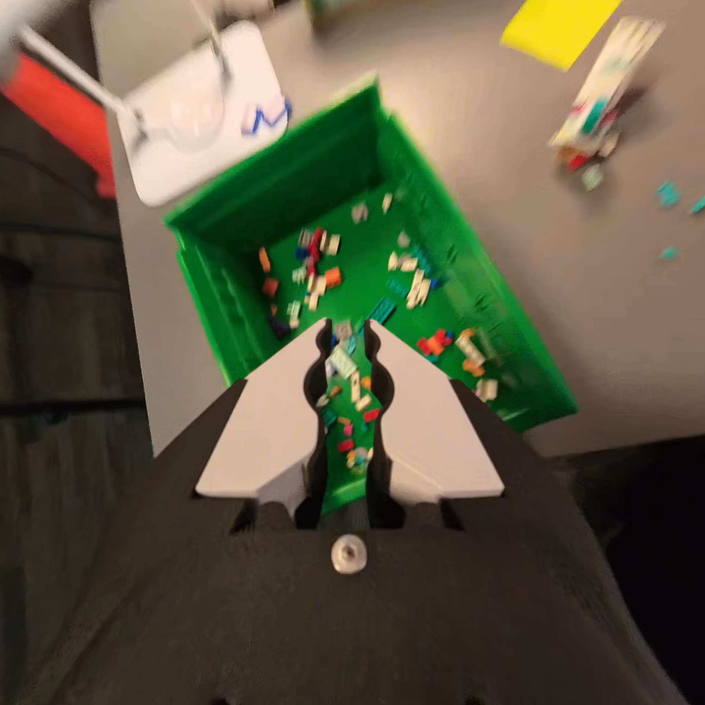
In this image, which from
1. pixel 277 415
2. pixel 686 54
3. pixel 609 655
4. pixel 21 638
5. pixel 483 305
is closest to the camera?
pixel 609 655

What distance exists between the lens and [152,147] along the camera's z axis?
0.393m

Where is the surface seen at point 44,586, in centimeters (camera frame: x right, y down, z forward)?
(-122.8, 93.5, 118.1)

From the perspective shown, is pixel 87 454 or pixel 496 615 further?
pixel 87 454

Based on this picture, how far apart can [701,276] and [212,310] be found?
420 mm

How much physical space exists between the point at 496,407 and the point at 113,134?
607 mm

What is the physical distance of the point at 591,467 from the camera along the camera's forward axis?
34.7 centimetres

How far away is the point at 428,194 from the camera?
225 millimetres

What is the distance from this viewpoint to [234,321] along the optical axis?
27.5cm

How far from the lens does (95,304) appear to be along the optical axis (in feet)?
4.140

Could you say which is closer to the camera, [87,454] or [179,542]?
[179,542]

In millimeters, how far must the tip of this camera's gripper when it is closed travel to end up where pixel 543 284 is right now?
227

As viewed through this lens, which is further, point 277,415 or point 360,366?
point 360,366

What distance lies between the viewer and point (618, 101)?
0.278 metres

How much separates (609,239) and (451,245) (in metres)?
0.165

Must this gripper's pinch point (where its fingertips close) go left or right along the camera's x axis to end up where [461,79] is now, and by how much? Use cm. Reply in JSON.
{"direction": "right", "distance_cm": 11.5}

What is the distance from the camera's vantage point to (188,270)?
251 millimetres

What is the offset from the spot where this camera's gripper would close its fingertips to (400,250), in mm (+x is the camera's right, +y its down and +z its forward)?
(50, -92, 159)

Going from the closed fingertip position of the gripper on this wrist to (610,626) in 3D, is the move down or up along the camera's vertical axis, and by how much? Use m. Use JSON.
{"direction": "down", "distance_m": 0.057}

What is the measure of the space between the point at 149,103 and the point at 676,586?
30.23 inches

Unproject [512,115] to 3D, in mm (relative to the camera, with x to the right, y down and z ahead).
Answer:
(161, -240, 299)

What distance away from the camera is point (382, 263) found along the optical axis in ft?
1.029

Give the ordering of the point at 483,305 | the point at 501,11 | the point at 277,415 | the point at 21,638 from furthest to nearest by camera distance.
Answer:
the point at 21,638 > the point at 501,11 > the point at 483,305 > the point at 277,415

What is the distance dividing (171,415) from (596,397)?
44.9 cm

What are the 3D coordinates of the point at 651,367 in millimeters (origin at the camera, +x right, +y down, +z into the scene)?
(258, 13, 256)

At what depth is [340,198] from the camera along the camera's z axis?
319mm

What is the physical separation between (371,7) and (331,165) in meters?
0.238
